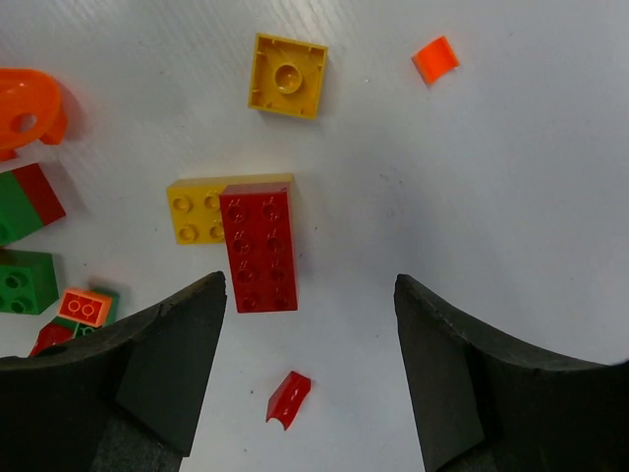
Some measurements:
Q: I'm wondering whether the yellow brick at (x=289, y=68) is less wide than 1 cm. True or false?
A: false
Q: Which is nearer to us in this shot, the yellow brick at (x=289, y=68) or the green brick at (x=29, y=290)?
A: the yellow brick
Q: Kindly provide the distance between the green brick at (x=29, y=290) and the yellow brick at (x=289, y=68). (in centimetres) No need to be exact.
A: about 19 cm
